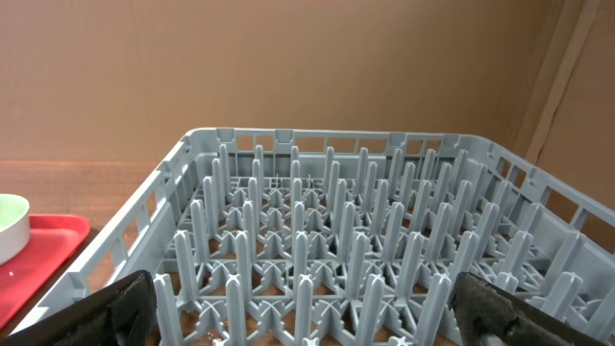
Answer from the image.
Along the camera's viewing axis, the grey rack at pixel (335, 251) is 39.6 centimetres out.
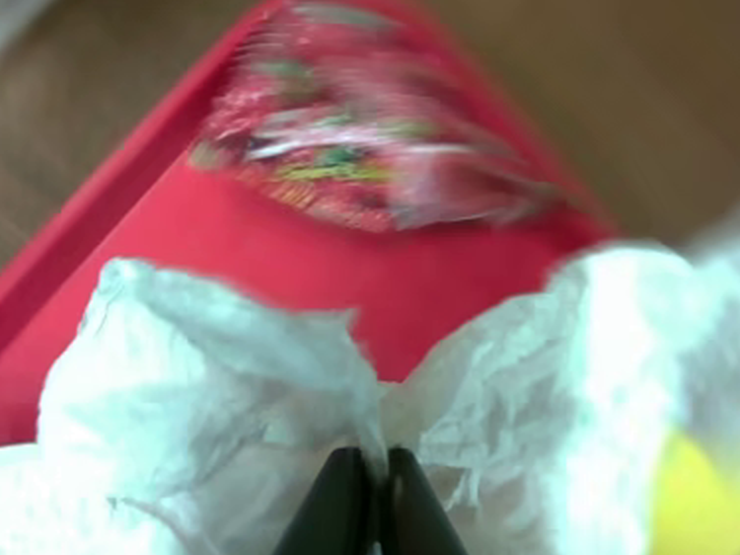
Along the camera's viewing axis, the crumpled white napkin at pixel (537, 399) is 12.1 centimetres out.
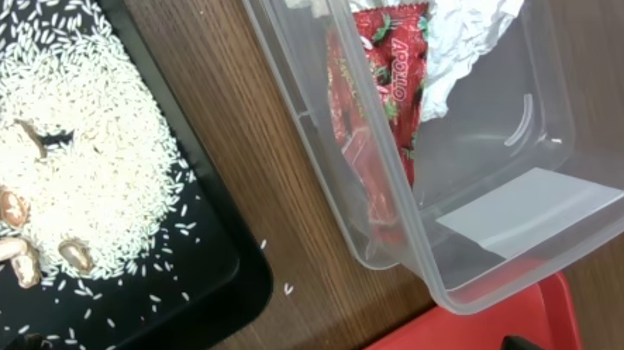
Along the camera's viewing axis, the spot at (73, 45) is 23.1 centimetres out.
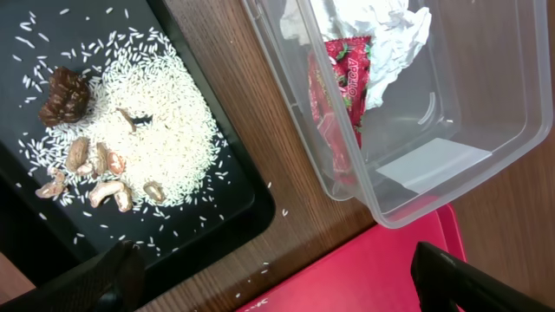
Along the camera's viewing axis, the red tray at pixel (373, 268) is 34.9 centimetres out.
